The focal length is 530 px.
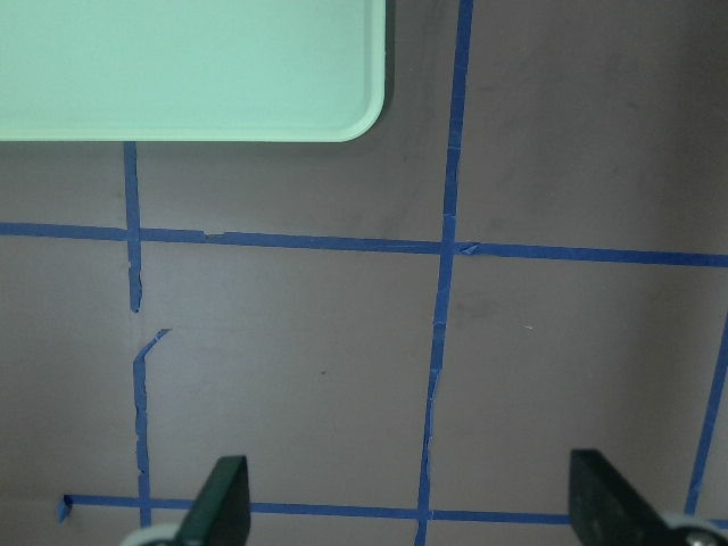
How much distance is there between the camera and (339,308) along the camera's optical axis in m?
0.425

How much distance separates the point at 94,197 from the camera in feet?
1.321

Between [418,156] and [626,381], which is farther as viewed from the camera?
[626,381]

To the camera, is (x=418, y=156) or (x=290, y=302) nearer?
(x=418, y=156)

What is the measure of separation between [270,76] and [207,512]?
0.332 m

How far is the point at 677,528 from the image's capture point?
0.353ft

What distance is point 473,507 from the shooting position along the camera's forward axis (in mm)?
471

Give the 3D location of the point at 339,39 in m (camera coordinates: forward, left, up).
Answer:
(0.377, 0.018, 0.168)

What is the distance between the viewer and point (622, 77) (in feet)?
1.264

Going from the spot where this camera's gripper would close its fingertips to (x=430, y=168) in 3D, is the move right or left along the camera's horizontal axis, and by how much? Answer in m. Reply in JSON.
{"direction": "right", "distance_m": 0.037}

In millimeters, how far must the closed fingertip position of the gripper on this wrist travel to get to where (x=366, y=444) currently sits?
307

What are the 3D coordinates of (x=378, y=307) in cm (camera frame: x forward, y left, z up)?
(42.6, -1.0, -2.6)

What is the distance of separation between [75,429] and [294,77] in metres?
0.343

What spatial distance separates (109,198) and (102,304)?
8.6cm

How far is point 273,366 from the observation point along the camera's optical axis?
437mm

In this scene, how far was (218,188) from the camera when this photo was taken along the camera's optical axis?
1.319 feet

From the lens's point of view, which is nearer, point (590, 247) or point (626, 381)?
point (590, 247)

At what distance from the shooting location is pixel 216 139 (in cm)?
38.2

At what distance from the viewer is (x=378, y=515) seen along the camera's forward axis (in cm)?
47.2

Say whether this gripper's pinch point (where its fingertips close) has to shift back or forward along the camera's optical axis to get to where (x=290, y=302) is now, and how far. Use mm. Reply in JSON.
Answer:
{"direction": "forward", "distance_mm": 263}

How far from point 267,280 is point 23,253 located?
0.629 feet

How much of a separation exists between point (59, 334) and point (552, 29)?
0.447 m

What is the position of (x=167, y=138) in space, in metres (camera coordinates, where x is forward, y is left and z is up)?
(0.382, 0.143, 0.099)

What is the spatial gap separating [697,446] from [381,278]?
316mm

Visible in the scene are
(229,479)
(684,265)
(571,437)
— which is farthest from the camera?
(571,437)

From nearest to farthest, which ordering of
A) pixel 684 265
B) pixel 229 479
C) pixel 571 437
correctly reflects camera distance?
pixel 229 479 → pixel 684 265 → pixel 571 437

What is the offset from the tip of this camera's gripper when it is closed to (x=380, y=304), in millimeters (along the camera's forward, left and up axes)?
(265, 0, 34)
